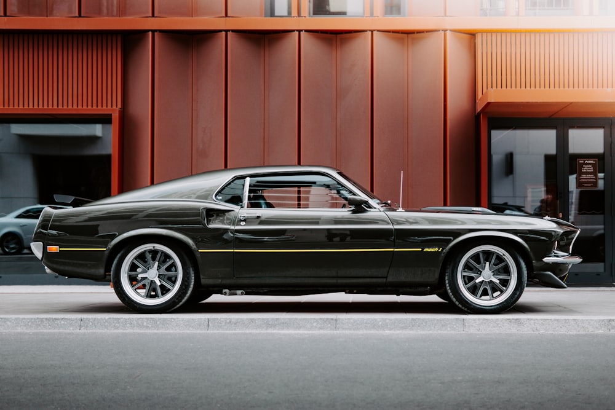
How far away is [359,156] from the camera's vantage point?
11320 millimetres

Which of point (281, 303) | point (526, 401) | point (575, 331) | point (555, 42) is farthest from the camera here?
point (555, 42)

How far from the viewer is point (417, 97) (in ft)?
37.2

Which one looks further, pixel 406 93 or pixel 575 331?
pixel 406 93

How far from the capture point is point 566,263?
22.4 ft

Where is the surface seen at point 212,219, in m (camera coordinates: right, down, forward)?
(-0.92, 0.14, 6.94)

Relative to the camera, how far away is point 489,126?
11367 mm

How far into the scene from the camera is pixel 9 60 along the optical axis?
37.7ft

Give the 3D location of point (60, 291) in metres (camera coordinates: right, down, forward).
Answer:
(-3.61, 1.26, 10.44)

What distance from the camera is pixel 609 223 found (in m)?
11.2

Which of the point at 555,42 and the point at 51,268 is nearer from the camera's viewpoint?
the point at 51,268

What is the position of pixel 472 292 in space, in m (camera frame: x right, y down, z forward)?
(1.59, 0.85, 6.91)

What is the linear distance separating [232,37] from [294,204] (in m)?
5.09

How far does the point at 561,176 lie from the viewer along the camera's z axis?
11.2 m

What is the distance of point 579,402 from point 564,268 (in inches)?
127

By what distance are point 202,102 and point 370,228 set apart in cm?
552

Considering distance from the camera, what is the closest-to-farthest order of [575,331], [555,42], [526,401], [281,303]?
[526,401], [575,331], [281,303], [555,42]

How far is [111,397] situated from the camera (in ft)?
13.2

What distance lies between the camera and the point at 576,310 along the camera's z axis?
293 inches

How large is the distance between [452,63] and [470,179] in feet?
6.10

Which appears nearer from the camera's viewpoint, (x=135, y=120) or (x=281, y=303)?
(x=281, y=303)

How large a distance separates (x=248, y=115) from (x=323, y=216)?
4914 millimetres

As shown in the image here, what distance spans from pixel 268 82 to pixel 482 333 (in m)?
6.36
